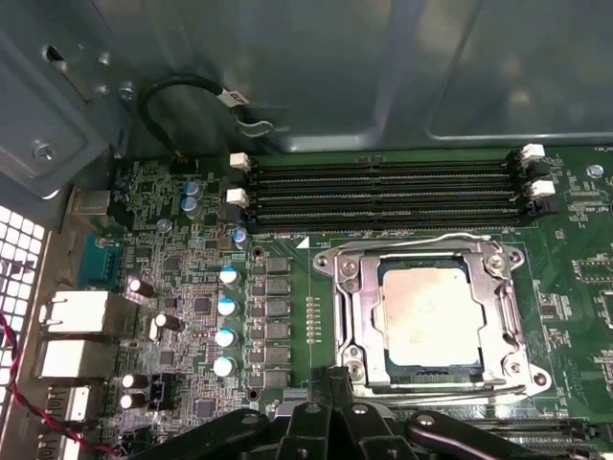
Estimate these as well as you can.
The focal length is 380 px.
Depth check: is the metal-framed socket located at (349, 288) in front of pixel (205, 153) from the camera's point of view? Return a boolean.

true

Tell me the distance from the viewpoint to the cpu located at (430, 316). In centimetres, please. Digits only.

17.1

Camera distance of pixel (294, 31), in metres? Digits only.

0.142

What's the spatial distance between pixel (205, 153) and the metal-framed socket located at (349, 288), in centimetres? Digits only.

11.0

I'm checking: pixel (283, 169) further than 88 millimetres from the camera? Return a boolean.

true

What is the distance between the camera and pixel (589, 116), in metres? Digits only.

0.188

